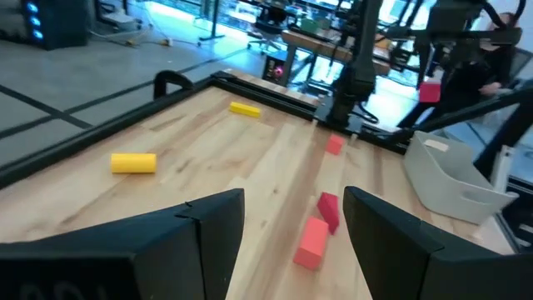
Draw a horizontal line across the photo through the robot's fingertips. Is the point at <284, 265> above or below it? below
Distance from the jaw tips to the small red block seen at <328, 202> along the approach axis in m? 0.280 meters
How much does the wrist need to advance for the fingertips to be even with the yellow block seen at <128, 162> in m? 0.271 meters
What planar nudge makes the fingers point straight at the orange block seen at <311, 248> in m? 0.043 meters right, then 0.176 meters down
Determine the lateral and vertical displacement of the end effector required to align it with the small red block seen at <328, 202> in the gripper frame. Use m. 0.083 meters right, then 0.167 meters down
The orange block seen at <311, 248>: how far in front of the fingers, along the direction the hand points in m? 0.184 meters
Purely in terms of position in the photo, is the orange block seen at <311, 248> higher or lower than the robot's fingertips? lower
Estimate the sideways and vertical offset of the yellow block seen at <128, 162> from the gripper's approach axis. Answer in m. 0.219 meters left, then 0.095 meters down
